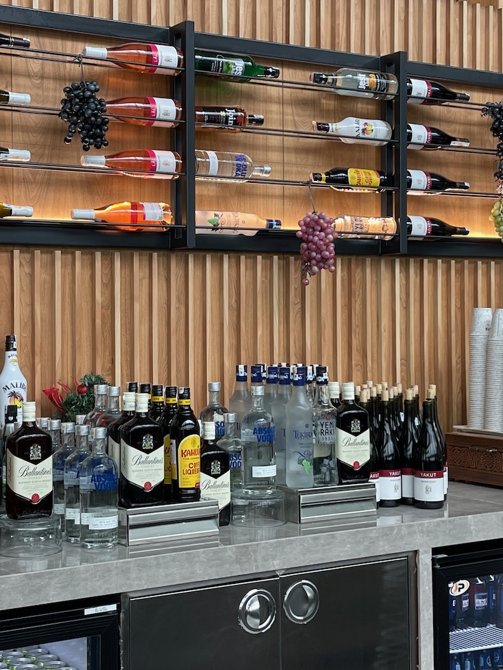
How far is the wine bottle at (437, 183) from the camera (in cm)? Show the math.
Edges: (406, 178), (468, 189)
Physical span ≈ 23.4 cm
Span in pixels = √((468 - 406)² + (189 - 178)²) = 63 px
Focal length ≈ 1000 px
Depth = focal length × physical span / span in pixels = 1000 × 23.4 / 63 = 371.4 cm
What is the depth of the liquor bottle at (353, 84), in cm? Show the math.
Edges: (310, 77), (397, 88)
Physical span ≈ 31.1 cm
Span in pixels = √((397 - 310)² + (88 - 77)²) = 88 px
Depth = focal length × physical span / span in pixels = 1000 × 31.1 / 88 = 353.4 cm
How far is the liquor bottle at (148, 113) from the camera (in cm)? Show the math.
Edges: (105, 107), (181, 113)
Physical span ≈ 23.8 cm
Span in pixels = √((181 - 105)² + (113 - 107)²) = 76 px
Depth = focal length × physical span / span in pixels = 1000 × 23.8 / 76 = 313.2 cm
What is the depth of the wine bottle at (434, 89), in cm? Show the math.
Edges: (407, 90), (469, 97)
Physical span ≈ 23.5 cm
Span in pixels = √((469 - 407)² + (97 - 90)²) = 62 px
Depth = focal length × physical span / span in pixels = 1000 × 23.5 / 62 = 379.0 cm
